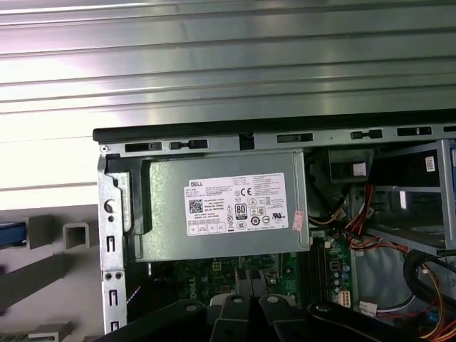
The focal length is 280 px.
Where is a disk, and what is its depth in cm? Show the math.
Pixel: (8, 234)
Edge pixels: (13, 222), (13, 246)
Size in the image = 246 - 222 = 24 px
Real size: about 2.6 cm
Depth = focal length * real size / size in the image = 280 * 2.6 / 24 = 30.3 cm
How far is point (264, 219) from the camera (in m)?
0.216
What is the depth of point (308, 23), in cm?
38.6
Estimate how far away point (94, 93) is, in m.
0.377
